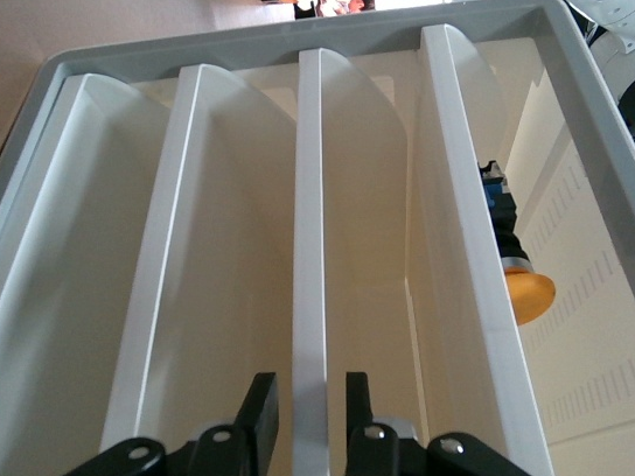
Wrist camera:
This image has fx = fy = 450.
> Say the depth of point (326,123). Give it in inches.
The depth is 10.5 in.
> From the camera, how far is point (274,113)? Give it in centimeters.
Roughly 27.4 cm from the viewpoint.
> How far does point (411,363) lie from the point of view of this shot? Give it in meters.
0.415 m.
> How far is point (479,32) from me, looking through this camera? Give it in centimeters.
It's roughly 24.1 cm from the lens.
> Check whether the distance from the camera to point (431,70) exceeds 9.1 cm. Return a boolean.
true
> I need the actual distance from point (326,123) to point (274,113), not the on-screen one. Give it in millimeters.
Just about 32 mm.
